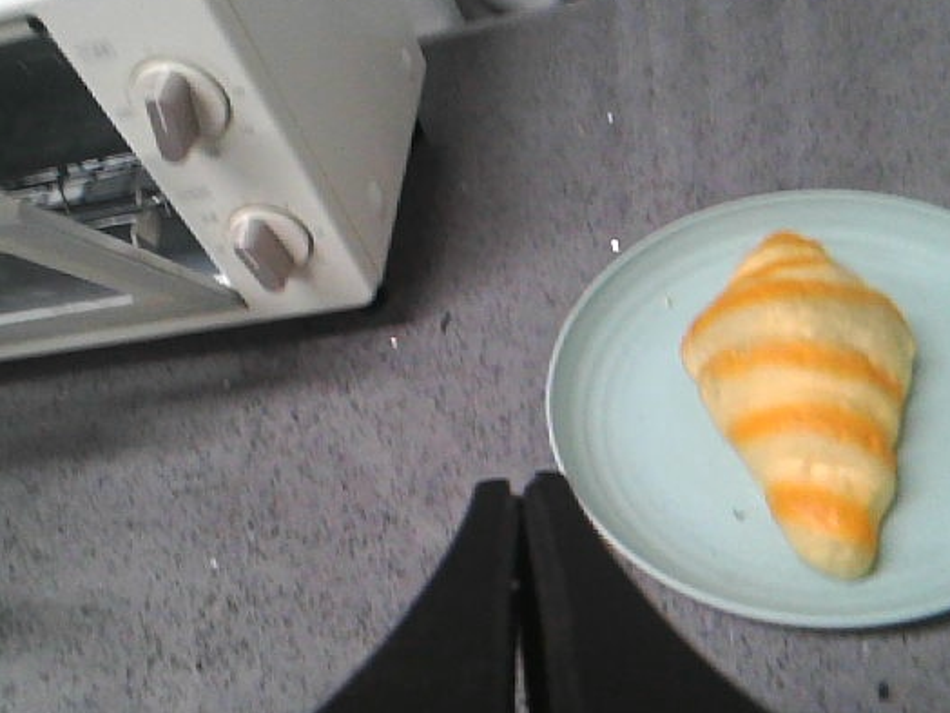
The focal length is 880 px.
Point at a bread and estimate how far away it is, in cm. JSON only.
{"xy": [800, 356], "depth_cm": 31.7}
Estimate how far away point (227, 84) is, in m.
0.332
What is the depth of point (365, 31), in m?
0.456
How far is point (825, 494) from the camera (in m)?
0.299
